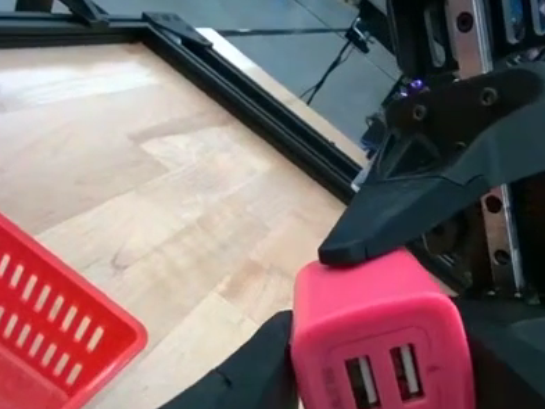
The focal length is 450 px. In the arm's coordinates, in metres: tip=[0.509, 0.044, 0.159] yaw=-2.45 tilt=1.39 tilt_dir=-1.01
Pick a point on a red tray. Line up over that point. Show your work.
Red tray: pixel (10, 338)
Going straight down, the gripper lands at: (373, 327)
Gap right in the picture: about -0.091 m
Gap up in the picture: about 0.065 m (measured in the arm's xy plane; from this camera angle, the point appears below the landing spot)
Picture right, in the arm's axes = (cos(yaw), sin(yaw)) = (cos(-2.45), sin(-2.45)) = (-0.770, -0.638)
Picture up, in the arm's axes = (-sin(yaw), cos(yaw)) = (0.638, -0.770)
Move = gap right * picture right + gap up * picture up = -0.091 * (-0.770, -0.638) + 0.065 * (0.638, -0.770) = (0.112, 0.008) m
Goal = tip + move = (0.509, 0.044) + (0.112, 0.008) = (0.621, 0.052) m
Length of the move = sqrt(0.112^2 + 0.008^2) = 0.112 m
Lined up before the move (within 0.02 m)? 0.112 >= 0.02, so no
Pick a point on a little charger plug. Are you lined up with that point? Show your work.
Little charger plug: pixel (379, 341)
Going straight down, the gripper lands at: (373, 327)
Gap right in the picture: about -0.010 m
Gap up in the picture: about -0.022 m
Picture right, in the arm's axes = (cos(yaw), sin(yaw)) = (cos(-2.45), sin(-2.45)) = (-0.770, -0.638)
Picture up, in the arm's axes = (-sin(yaw), cos(yaw)) = (0.638, -0.770)
Move = gap right * picture right + gap up * picture up = -0.010 * (-0.770, -0.638) + (-0.022) * (0.638, -0.770) = (-0.006, 0.023) m
Goal = tip + move = (0.509, 0.044) + (-0.006, 0.023) = (0.503, 0.067) m
Length of the move = sqrt((-0.006)^2 + 0.023^2) = 0.024 m
Lined up (within 0.02 m)? 0.024 >= 0.02, so no
